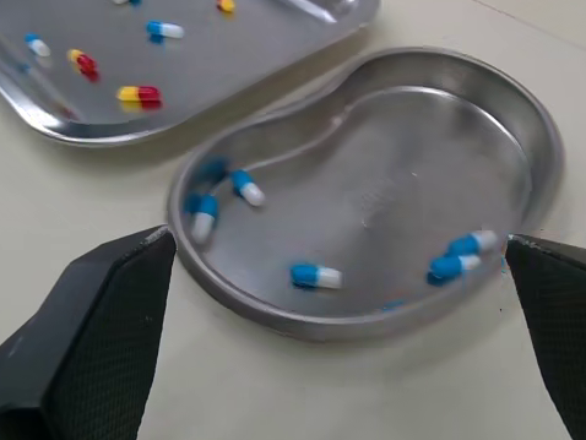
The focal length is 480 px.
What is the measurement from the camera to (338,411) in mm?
152

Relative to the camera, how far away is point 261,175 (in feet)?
0.701

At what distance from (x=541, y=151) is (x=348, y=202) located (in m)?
0.093

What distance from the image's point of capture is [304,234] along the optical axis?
199mm

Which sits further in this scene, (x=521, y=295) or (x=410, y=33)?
(x=410, y=33)

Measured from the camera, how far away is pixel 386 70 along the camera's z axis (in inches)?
9.54

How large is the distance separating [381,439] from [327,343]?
3.6 cm

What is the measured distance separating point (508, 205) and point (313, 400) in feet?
0.411

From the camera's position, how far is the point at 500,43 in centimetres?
29.5

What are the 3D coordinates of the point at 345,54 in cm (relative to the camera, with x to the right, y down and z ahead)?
(3.1, -9.9, 28.3)

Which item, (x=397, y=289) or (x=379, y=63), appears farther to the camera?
(x=379, y=63)

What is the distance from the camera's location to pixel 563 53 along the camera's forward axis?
11.42 inches

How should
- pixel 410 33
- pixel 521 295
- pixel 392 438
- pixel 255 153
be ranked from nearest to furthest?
pixel 521 295 < pixel 392 438 < pixel 255 153 < pixel 410 33

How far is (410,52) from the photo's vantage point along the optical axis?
0.238 m

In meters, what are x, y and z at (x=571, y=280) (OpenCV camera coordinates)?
(0.046, 0.010, 0.078)

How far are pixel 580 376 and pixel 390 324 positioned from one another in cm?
7.6

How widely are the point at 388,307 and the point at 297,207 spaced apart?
0.059 m

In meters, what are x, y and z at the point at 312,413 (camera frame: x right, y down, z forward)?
(0.006, 0.061, 0.151)

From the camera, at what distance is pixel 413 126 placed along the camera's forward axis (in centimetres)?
24.0

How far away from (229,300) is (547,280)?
0.095 metres

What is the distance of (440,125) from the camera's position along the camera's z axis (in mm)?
242

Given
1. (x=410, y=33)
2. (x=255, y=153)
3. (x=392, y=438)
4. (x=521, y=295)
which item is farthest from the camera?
(x=410, y=33)

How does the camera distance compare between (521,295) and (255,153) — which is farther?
(255,153)
